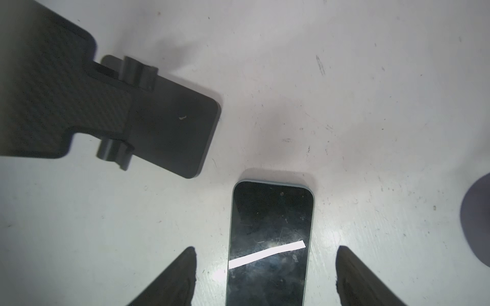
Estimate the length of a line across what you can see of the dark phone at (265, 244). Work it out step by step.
Real size ≈ 7.1 cm
Edge pixels: (229, 242), (309, 248)
Size in the image = sqrt((309 - 229)^2 + (248 - 242)^2) = 80 px
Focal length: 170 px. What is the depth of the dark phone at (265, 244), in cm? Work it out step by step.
Depth = focal length * real size / size in the image = 170 * 7.1 / 80 = 15.1 cm
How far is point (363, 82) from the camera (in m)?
0.14
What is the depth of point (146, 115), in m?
0.15
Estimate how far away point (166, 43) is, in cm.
15.8
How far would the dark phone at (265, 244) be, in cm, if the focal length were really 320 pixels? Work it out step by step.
Depth = focal length * real size / size in the image = 320 * 7.1 / 80 = 28.4 cm
